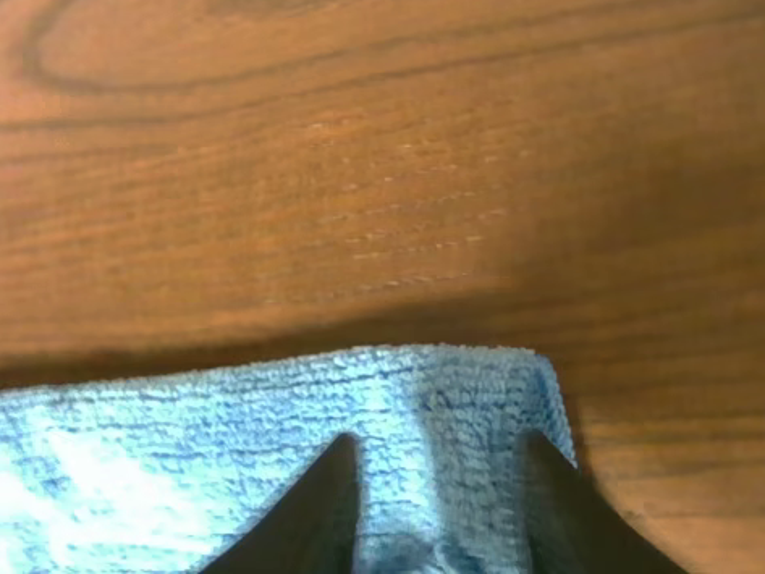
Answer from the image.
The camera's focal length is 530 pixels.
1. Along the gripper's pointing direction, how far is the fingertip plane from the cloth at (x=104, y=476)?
~4.3 cm
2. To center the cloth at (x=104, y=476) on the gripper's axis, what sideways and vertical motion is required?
left: 9.7 cm / down: 4.5 cm
